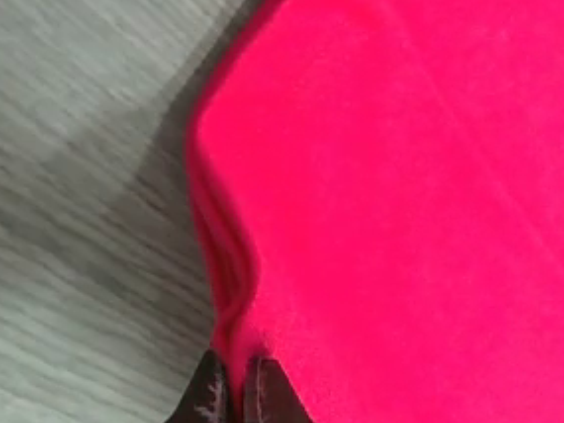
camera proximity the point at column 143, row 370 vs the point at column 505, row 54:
The point at column 143, row 370
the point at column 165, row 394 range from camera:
18.4 cm
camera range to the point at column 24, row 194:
14.7 cm
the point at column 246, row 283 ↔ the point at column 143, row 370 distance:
3.3 cm
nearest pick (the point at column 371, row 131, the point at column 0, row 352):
The point at column 0, row 352
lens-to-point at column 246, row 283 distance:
16.9 cm
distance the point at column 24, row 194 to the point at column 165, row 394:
6.3 cm
